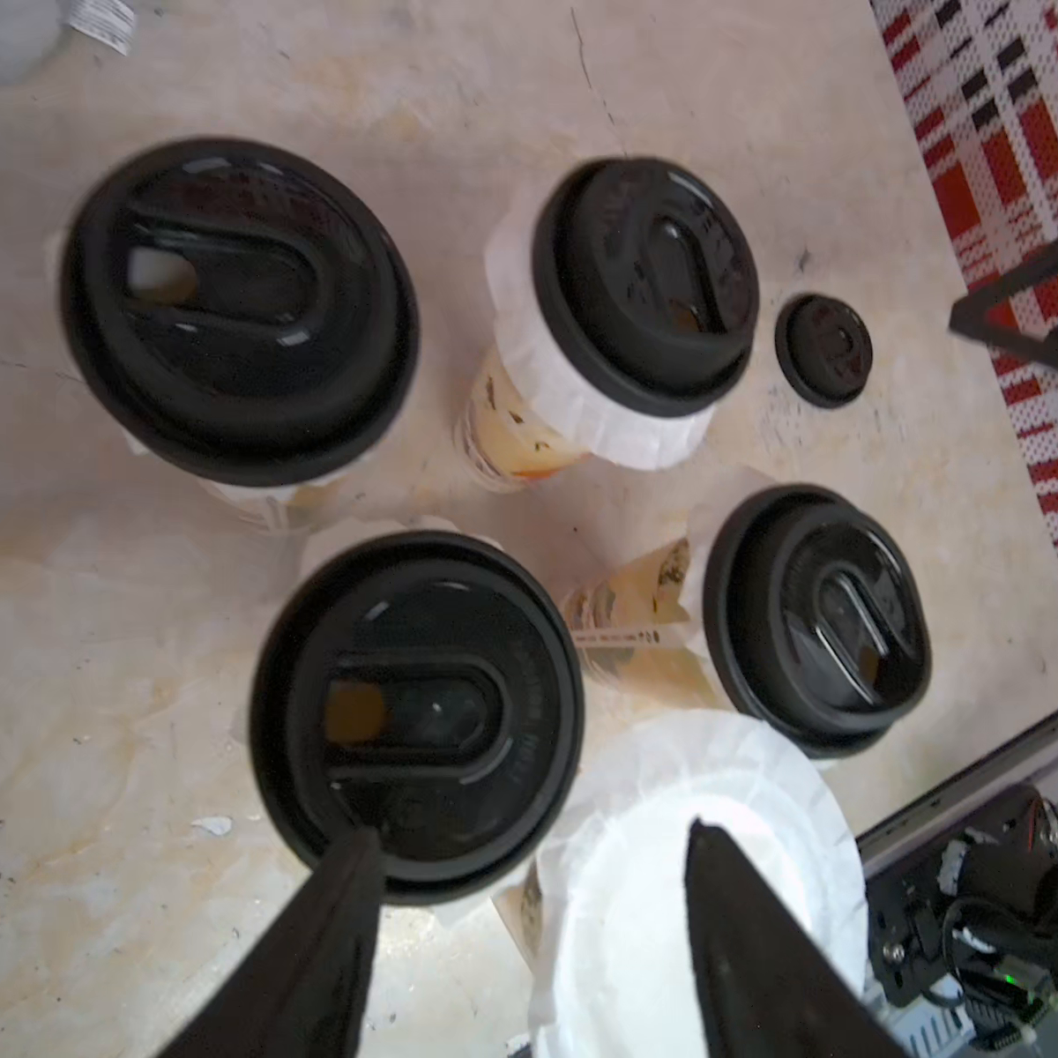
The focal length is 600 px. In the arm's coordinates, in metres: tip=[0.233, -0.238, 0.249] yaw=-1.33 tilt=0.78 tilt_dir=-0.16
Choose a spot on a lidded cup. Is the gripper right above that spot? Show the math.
Lidded cup: at (418, 714)
Spot straight below the gripper: (450, 798)
Gap right in the picture ≈ -0.008 m
Gap up in the picture ≈ 0.017 m
Picture right, in the arm's axes = (cos(yaw), sin(yaw)) = (cos(-1.33), sin(-1.33)) = (0.238, -0.971)
Picture up, in the arm's axes = (-sin(yaw), cos(yaw)) = (0.971, 0.238)
Move = gap right × picture right + gap up × picture up = -0.008 × (0.238, -0.971) + 0.017 × (0.971, 0.238) = (0.015, 0.012) m
Goal = tip + move = (0.233, -0.238) + (0.015, 0.012) = (0.248, -0.226) m
Length of the move = √(0.015² + 0.012²) = 0.019 m
Lined up (within 0.02 m)? 0.019 < 0.02, so yes
